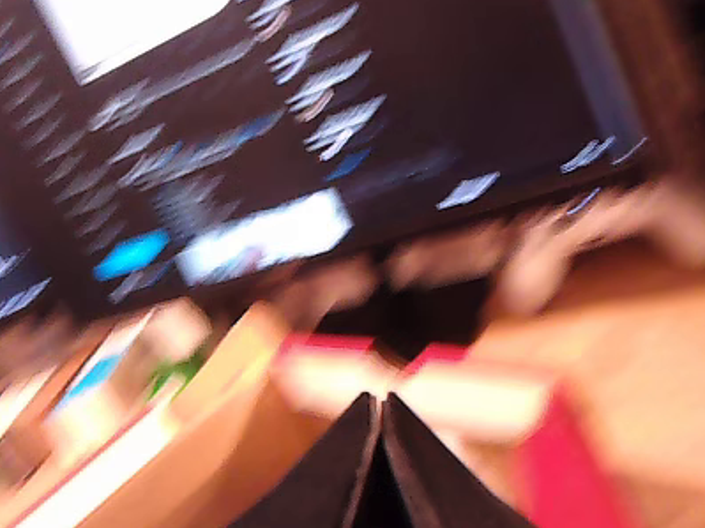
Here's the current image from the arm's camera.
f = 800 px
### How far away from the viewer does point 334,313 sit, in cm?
77.3 centimetres

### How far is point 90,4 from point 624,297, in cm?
43.5 centimetres

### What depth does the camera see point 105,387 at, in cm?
78.0 centimetres

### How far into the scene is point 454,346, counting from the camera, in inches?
24.2 inches

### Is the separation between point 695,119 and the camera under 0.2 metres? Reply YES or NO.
NO

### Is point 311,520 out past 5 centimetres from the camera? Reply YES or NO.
YES

